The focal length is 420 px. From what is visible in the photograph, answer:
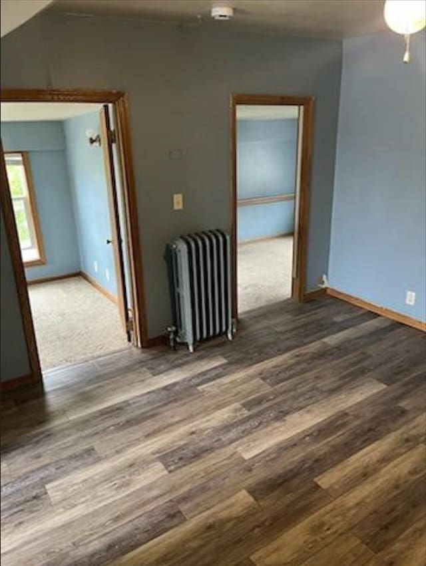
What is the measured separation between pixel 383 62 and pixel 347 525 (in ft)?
11.4

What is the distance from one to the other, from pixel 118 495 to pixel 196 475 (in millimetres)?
412

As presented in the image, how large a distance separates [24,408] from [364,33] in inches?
154

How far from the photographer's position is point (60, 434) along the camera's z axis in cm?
259

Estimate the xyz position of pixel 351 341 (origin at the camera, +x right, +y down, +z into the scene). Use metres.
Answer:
(1.19, 0.50, 3.60)

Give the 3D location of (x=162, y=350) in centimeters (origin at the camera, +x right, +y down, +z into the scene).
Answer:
(-43, 57, 355)

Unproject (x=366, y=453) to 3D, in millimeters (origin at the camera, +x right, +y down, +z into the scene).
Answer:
(863, 962, 2357)

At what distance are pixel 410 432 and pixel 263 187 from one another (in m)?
5.30

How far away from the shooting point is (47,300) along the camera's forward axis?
494 centimetres

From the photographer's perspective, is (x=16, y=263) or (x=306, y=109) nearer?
(x=16, y=263)

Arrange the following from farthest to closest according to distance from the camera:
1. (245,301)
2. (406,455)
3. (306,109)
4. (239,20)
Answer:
(245,301) > (306,109) > (239,20) > (406,455)

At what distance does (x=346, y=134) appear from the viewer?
13.1 ft

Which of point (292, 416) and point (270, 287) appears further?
point (270, 287)

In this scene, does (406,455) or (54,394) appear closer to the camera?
(406,455)

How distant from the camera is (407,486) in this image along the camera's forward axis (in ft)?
7.00

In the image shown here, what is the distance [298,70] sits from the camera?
11.8 ft

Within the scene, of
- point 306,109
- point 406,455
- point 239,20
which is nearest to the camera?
point 406,455

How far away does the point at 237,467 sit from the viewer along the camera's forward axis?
2.29 meters

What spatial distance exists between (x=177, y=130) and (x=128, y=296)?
1.39 meters

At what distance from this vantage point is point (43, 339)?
12.8 feet

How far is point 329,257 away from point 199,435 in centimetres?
261

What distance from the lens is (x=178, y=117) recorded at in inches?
124

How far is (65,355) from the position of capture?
3.55 meters
